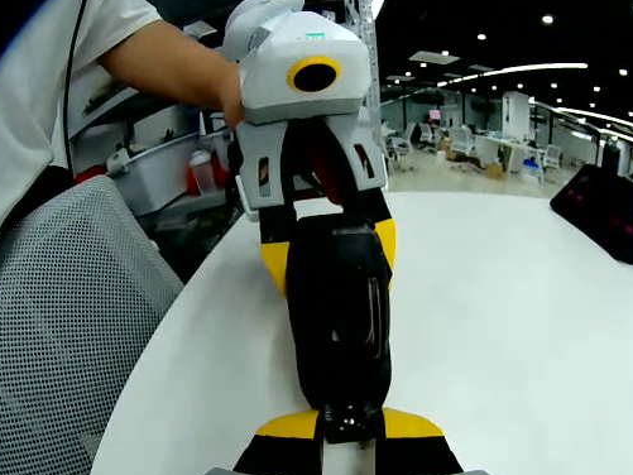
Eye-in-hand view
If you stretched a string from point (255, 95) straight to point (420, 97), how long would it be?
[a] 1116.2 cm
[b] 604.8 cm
b
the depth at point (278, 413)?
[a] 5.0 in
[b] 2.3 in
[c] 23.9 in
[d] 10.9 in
a
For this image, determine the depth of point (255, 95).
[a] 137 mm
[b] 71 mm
a
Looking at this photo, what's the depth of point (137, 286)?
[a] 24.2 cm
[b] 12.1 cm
a
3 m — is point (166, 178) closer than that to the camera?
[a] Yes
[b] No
a
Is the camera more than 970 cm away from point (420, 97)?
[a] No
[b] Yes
a
